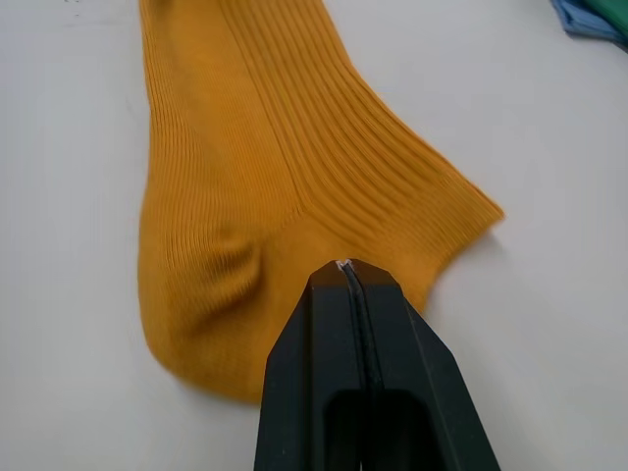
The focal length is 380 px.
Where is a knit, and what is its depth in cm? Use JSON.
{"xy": [285, 171], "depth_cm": 11.9}
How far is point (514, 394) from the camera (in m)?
0.090
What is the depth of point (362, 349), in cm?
6.3
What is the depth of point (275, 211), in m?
0.111
